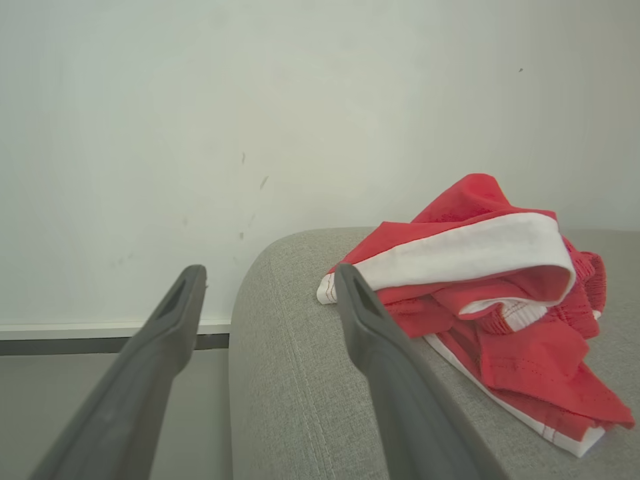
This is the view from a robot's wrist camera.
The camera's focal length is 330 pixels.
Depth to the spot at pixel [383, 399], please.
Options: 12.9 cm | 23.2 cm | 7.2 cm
7.2 cm
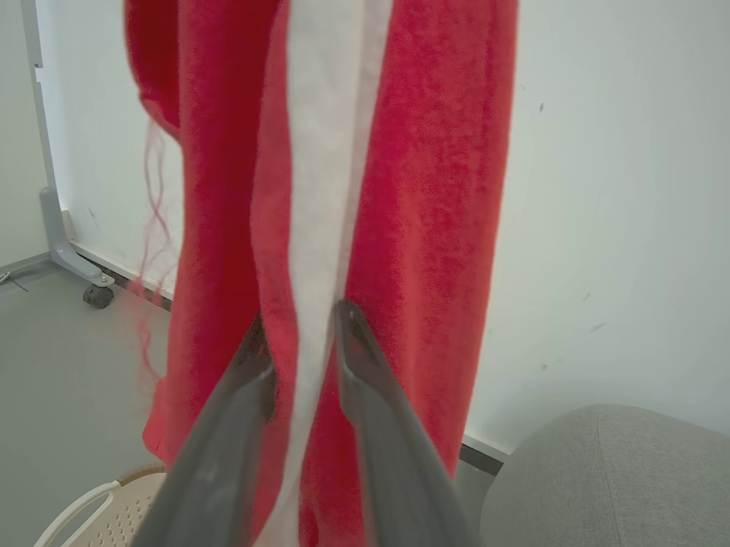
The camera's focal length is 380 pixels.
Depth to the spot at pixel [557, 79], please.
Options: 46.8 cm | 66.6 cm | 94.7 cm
46.8 cm
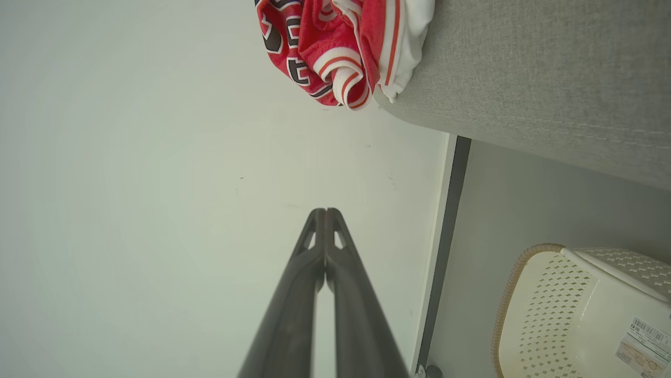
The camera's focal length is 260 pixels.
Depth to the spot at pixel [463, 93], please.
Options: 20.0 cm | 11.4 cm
20.0 cm
